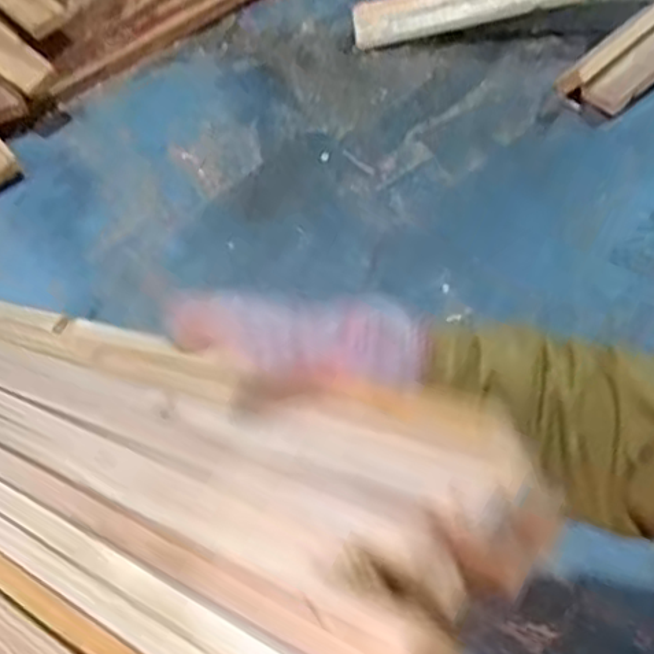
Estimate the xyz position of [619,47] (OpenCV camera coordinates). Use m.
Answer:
(0.261, -0.246, 0.801)

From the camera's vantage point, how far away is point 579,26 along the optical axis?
857mm

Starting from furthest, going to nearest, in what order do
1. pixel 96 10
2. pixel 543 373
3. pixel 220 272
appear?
pixel 96 10 → pixel 220 272 → pixel 543 373

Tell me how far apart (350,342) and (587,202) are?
1.572 feet

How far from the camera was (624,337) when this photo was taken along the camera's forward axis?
2.248 feet

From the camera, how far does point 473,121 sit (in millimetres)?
812

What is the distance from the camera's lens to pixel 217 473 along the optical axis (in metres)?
0.335

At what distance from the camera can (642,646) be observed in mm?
540

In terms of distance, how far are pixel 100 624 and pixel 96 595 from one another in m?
0.015

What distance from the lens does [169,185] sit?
770 millimetres

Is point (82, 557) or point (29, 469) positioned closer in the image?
point (82, 557)

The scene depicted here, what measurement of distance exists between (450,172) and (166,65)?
0.306 meters

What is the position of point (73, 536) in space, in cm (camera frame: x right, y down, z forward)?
(-11.5, 9.5, 36.0)

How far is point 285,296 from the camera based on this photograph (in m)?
0.703

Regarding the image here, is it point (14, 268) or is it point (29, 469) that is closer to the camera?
point (29, 469)

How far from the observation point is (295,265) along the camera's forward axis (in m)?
0.719

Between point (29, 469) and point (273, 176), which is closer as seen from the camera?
point (29, 469)

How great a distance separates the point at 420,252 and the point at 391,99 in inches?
7.36

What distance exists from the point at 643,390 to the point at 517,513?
100 mm

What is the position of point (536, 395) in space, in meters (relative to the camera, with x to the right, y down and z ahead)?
(0.086, 0.029, 0.343)

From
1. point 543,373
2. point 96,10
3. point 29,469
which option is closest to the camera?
point 543,373

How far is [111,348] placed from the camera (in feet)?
1.497

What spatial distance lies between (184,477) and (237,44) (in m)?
0.629
